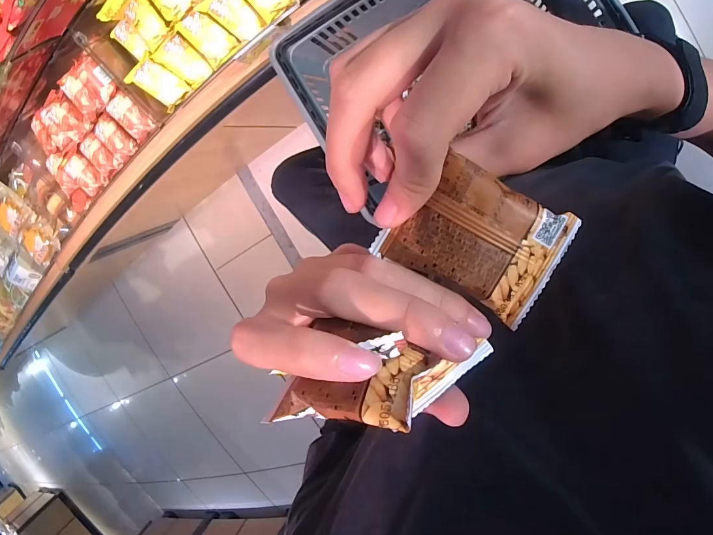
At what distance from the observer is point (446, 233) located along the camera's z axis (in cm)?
14.8

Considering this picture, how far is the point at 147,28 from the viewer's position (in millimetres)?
470

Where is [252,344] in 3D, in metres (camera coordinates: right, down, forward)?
(-0.037, 0.027, 0.137)

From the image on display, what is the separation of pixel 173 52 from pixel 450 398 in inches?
23.73

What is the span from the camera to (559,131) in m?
0.14

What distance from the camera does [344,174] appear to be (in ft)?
0.49

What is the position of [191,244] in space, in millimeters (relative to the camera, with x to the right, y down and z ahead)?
(-614, -80, 1406)

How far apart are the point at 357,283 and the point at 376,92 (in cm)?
6.8

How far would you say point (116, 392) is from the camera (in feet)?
5.93

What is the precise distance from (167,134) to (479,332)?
683 mm

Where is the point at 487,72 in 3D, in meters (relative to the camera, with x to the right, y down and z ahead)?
(0.040, -0.060, 0.108)

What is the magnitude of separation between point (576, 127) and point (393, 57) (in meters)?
0.08

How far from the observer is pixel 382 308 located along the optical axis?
0.14 m

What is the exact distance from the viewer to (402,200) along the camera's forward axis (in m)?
0.15

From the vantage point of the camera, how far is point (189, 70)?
522mm

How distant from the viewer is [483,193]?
14.2 centimetres

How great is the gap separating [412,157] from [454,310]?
0.215 ft
